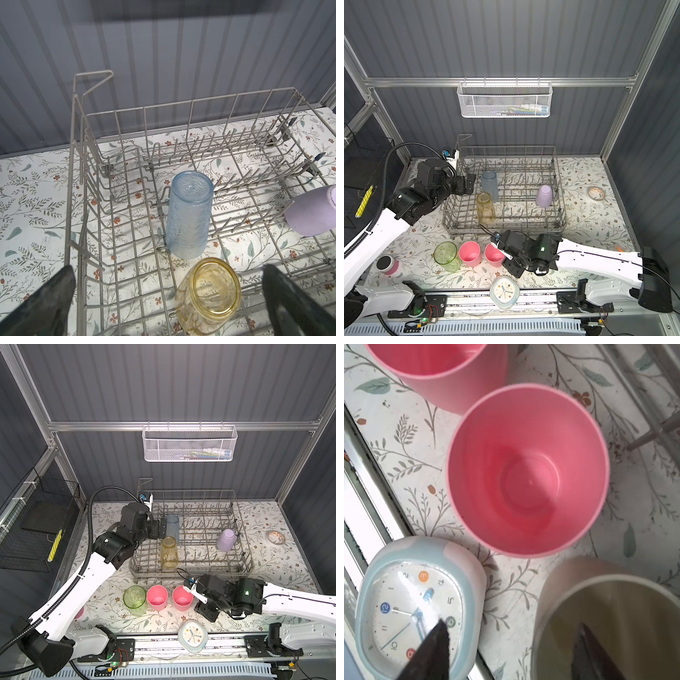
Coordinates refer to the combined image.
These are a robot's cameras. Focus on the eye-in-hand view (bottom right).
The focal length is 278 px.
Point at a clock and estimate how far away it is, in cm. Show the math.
Pixel: (403, 616)
Edges: (356, 604), (481, 620)
Span in the image = sqrt((481 - 356)**2 + (620 - 604)**2) = 126 px
Actual span ~ 9.3 cm
Distance = focal length * actual span / span in the image = 278 * 9.3 / 126 = 20.5 cm
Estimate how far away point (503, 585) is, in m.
0.233
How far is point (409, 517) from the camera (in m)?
0.243
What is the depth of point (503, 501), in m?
0.234
